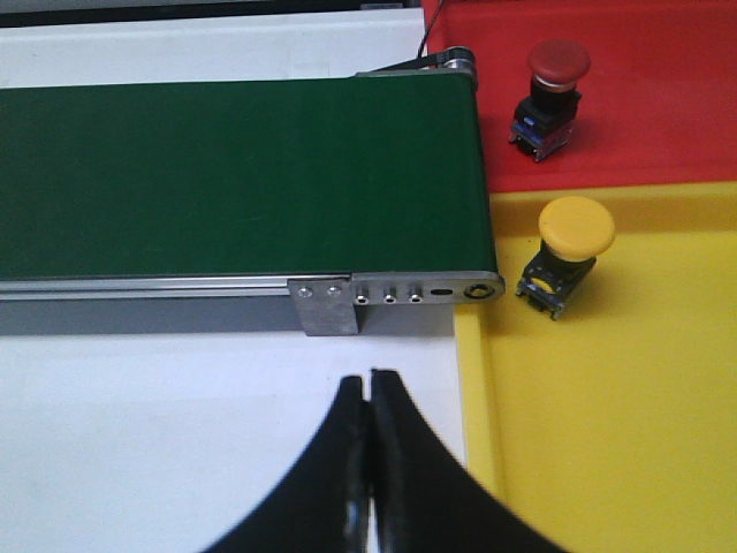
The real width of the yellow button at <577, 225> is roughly 4 centimetres.
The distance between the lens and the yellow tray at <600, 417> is 32 centimetres.
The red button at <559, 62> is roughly 4 centimetres across.
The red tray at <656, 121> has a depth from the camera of 43 centimetres.
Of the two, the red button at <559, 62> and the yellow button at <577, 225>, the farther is the red button.
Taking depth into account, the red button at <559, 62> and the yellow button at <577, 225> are 13 centimetres apart.
